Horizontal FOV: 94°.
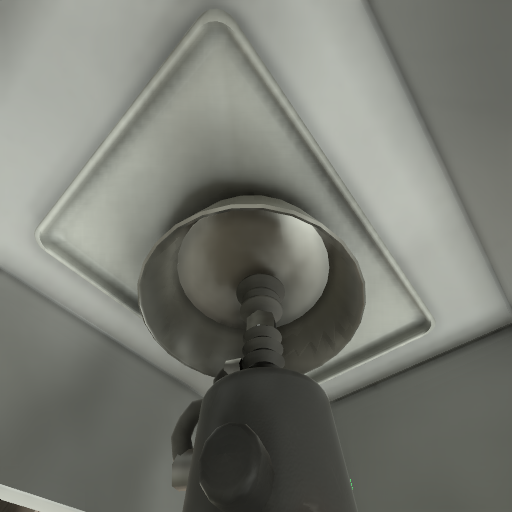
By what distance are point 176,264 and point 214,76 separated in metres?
0.08

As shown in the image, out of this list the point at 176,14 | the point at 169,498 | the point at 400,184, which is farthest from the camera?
the point at 169,498

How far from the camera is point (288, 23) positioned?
3.16 inches

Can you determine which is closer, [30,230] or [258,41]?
[258,41]

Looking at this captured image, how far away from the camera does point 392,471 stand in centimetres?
13.3

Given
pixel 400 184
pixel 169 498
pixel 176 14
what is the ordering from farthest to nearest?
pixel 169 498
pixel 400 184
pixel 176 14

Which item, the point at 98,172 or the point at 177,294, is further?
the point at 177,294

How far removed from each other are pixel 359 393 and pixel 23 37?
25.0cm

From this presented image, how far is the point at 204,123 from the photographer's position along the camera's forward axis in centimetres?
9.1

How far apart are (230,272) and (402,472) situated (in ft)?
0.47

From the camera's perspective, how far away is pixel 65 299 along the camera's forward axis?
13.8 centimetres

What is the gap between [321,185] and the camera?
101 mm

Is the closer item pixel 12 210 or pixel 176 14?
pixel 176 14

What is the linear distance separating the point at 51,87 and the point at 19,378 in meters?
0.12

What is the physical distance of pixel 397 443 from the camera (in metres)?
0.14

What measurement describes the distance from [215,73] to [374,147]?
67mm

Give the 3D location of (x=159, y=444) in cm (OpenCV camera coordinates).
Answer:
(-5.5, 10.8, 13.8)

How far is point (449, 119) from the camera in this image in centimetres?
8.0

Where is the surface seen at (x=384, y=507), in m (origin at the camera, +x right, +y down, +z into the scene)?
(0.067, 0.131, 0.125)

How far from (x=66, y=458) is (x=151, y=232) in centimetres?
10.6

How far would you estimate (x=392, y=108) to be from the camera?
91 mm

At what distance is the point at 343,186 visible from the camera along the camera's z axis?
0.09m

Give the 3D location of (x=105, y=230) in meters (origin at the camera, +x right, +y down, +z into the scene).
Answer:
(-0.071, -0.012, 0.113)
